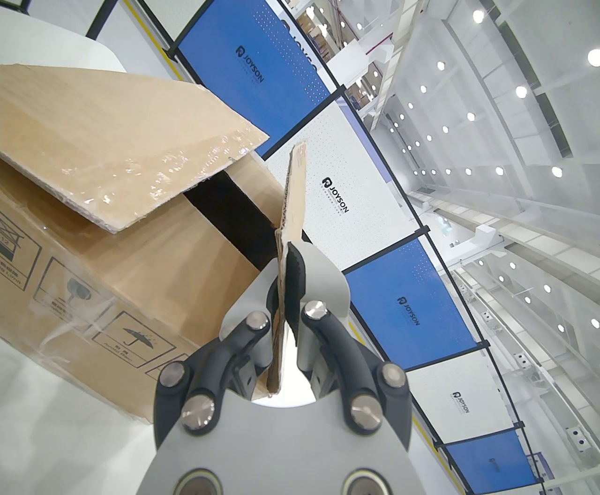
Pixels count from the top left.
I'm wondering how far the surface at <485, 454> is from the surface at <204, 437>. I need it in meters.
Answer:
4.58
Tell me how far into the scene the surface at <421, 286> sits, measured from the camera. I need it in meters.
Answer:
2.41
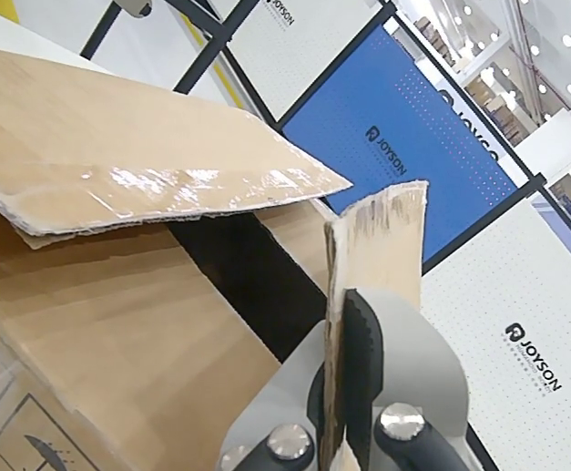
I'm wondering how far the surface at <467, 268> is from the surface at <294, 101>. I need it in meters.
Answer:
1.63
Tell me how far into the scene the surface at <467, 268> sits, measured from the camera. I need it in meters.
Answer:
2.38
